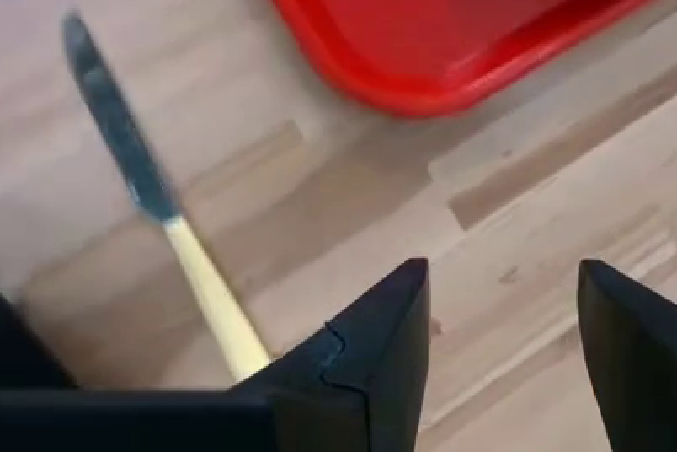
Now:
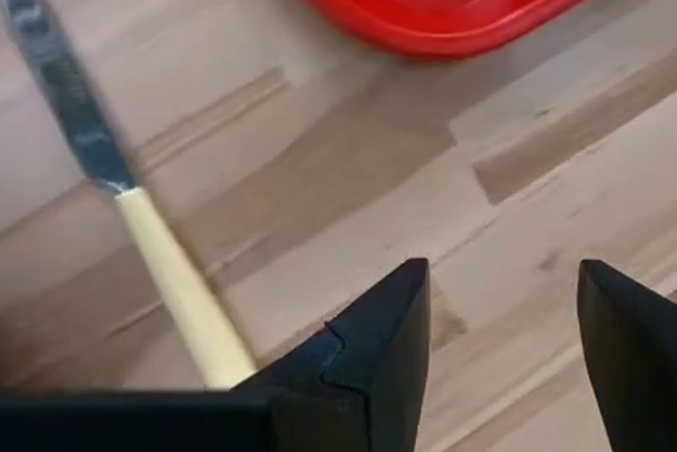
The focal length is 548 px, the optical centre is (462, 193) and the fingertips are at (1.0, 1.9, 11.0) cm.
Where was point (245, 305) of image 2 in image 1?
[263, 313]
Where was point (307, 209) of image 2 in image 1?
[313, 236]
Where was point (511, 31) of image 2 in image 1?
[479, 92]
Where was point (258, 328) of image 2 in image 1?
[273, 331]
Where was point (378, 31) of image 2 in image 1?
[371, 96]
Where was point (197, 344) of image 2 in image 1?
[226, 344]
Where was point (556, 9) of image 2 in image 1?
[514, 76]
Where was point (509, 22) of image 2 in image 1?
[478, 85]
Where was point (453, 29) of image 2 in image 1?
[432, 92]
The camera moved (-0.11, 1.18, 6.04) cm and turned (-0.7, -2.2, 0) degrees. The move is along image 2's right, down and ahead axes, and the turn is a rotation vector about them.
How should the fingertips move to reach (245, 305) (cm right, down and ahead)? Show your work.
Match in image 1: (263, 313)
Lens distortion: small
Corrected for the turn = (263, 313) rotated by (0.7, 2.2, 0) degrees = (287, 304)
Shift in x = 287 - 245 = 42 px
Pixels from centre = 287 - 462 = -175 px
Depth = (focal length * move right - pixels from centre * move ahead) / shift = (548 * (-0.11) - (-175) * 6.04) / 42 = (-60.28 - (-1057)) / 42 = 996.72 / 42 = 23.7 cm
Right of the camera = (x - centre x) * depth / focal length = (245 - 462) * 23.7 / 548 = -9.4 cm
Down from the camera = (y - centre y) * depth / focal length = (305 - 193) * 23.7 / 548 = 4.8 cm
From the fingertips = (right, down, depth) - fingertips = (-9.4, 4.8, 23.7) - (1.0, 1.9, 11.0) = (-10.4, 2.9, 12.7) cm
Between the fingers? no
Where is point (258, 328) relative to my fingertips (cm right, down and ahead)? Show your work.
Match in image 1: (273, 331)
Lens distortion: small
Corrected for the turn = (273, 331) rotated by (0.7, 2.2, 0) degrees = (297, 322)
Shift in x = 297 - 258 = 39 px
Pixels from centre = 297 - 462 = -165 px
Depth = (focal length * move right - pixels from centre * move ahead) / shift = (548 * (-0.11) - (-165) * 6.04) / 39 = (-60.28 - (-996.6)) / 39 = 936.32 / 39 = 24.0 cm
Right of the camera = (x - centre x) * depth / focal length = (258 - 462) * 24.0 / 548 = -8.9 cm
Down from the camera = (y - centre y) * depth / focal length = (328 - 193) * 24.0 / 548 = 5.9 cm
From the fingertips = (right, down, depth) - fingertips = (-8.9, 5.9, 24.0) - (1.0, 1.9, 11.0) = (-9.9, 4.0, 13.0) cm
Between the fingers? no
